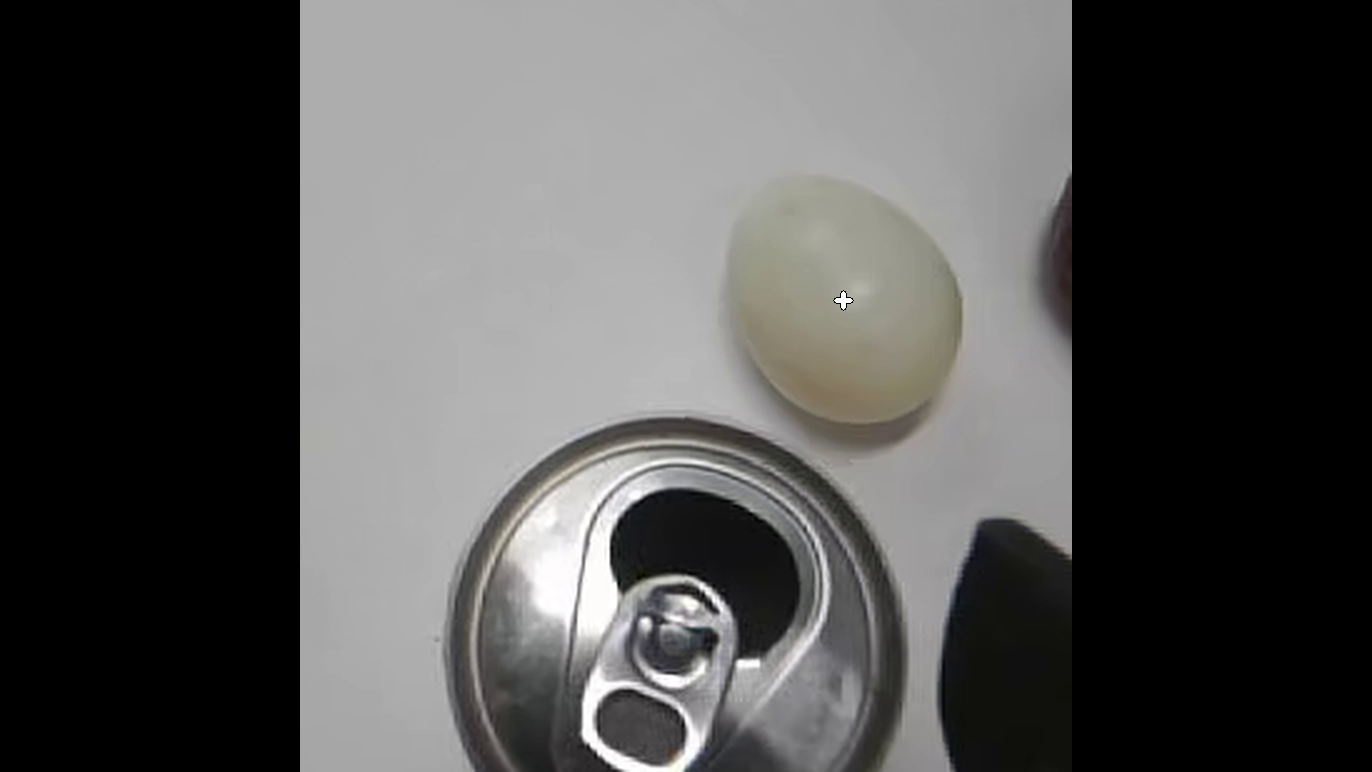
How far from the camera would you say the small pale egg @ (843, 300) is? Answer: Roughly 22.8 centimetres from the viewpoint.
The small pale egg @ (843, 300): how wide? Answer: I'd estimate 5.2 centimetres.
